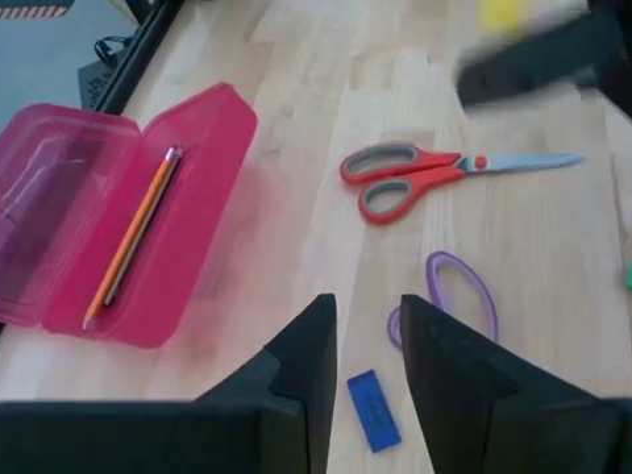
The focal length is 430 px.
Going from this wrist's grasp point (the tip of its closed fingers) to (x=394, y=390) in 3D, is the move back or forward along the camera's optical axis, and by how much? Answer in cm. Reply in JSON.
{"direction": "forward", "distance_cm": 17.4}

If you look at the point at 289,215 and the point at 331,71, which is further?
the point at 331,71

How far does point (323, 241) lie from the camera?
35.0 cm

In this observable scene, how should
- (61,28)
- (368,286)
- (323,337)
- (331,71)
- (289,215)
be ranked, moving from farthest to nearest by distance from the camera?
(61,28) → (331,71) → (289,215) → (368,286) → (323,337)

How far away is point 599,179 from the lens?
32.2 centimetres

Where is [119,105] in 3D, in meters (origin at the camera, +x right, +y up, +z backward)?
(-0.220, 0.146, -0.483)

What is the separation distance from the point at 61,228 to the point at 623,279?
1.550ft

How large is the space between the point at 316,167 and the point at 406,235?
0.107 m

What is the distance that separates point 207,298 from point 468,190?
22.9 centimetres

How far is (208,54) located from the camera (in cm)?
50.4

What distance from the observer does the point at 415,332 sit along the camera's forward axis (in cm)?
9.0

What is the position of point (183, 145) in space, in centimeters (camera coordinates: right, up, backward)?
(-13.1, 9.1, -42.8)

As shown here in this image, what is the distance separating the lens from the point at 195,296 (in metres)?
0.351

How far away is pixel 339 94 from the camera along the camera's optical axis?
428 mm

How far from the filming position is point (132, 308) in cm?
26.0

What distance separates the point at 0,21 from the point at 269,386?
3.148 m

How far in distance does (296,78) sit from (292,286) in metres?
0.236

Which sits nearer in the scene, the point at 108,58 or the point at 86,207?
the point at 86,207

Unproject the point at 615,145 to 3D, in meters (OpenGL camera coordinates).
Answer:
(0.242, 0.074, -0.333)

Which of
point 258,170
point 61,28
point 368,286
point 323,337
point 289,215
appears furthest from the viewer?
point 61,28

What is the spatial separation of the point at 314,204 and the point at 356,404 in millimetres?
168

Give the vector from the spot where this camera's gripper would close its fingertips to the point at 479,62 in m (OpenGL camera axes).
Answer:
(0.041, 0.078, -0.031)

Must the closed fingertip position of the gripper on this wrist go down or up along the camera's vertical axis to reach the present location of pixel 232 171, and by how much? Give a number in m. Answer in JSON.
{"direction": "up", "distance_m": 0.070}

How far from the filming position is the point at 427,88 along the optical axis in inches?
15.97

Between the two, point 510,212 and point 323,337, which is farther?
point 510,212

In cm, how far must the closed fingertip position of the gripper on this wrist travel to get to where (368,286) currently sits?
21.6

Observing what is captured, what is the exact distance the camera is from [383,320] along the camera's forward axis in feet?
1.006
